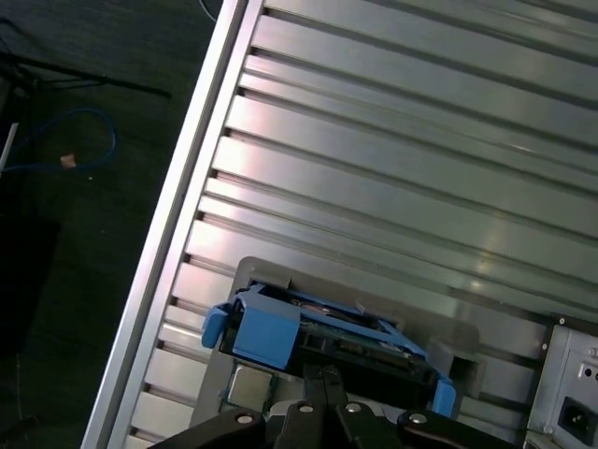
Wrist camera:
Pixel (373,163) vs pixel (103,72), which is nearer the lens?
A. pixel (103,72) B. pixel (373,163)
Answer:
B
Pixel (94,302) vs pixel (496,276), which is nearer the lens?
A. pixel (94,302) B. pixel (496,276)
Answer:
B
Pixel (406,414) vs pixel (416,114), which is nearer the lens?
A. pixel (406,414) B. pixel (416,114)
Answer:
A
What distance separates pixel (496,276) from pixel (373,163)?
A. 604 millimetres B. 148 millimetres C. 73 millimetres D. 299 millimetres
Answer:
B
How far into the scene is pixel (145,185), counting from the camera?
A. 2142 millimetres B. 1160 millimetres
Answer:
B
